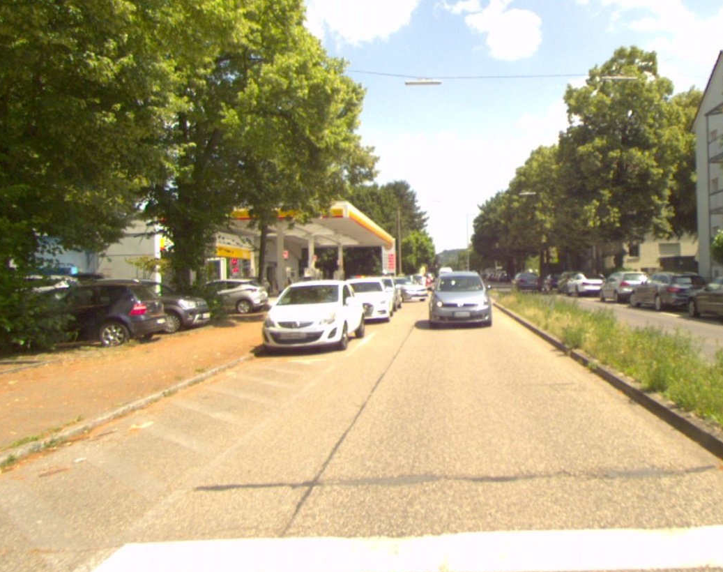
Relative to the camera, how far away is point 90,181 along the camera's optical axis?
1328cm

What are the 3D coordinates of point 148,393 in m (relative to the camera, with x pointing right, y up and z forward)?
(-3.01, -1.55, 9.81)

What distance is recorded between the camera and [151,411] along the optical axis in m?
8.78

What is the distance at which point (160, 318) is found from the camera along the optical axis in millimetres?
15680

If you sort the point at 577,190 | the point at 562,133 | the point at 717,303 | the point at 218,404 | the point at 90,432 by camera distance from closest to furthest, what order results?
1. the point at 90,432
2. the point at 218,404
3. the point at 717,303
4. the point at 577,190
5. the point at 562,133

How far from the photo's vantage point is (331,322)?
13.1 m

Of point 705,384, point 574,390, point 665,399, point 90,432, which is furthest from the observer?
point 574,390

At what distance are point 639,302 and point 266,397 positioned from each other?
1991cm

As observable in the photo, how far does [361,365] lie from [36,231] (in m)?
6.67

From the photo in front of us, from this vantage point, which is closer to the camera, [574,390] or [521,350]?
[574,390]

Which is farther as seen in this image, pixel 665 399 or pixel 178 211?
pixel 178 211

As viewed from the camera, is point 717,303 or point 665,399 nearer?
point 665,399

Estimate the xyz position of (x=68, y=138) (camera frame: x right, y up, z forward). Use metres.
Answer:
(-5.06, 2.62, 12.12)

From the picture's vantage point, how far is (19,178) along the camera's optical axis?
13.3 m

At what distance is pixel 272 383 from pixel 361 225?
1661 inches

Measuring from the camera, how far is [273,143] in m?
19.9

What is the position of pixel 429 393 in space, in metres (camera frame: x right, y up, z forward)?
(1.00, -1.48, 8.69)

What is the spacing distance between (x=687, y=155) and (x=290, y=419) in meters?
41.3

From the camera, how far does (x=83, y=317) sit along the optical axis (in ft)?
48.2

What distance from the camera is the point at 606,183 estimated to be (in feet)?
128

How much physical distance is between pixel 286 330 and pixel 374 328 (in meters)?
7.19

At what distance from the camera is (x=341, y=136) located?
68.4 feet

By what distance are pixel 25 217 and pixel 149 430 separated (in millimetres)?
7051
